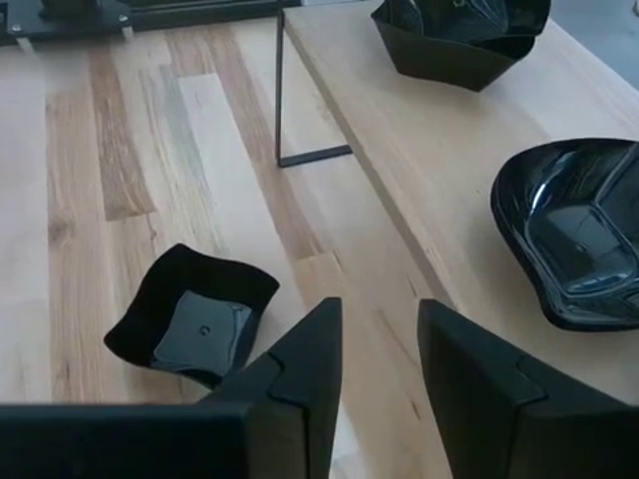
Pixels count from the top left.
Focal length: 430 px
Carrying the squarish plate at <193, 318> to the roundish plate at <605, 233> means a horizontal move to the right in the frame.
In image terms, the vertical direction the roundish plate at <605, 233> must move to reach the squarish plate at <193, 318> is down.
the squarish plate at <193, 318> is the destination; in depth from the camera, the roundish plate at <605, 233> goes farther
